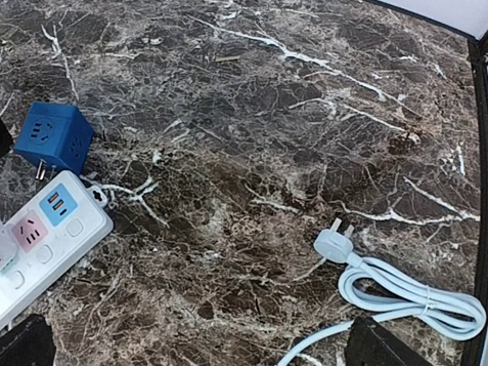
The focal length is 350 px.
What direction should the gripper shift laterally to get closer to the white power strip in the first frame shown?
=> Left.
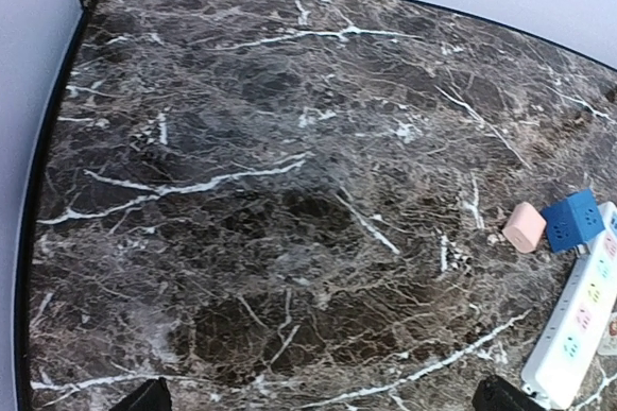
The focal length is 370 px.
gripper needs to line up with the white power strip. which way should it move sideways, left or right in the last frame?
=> Right.
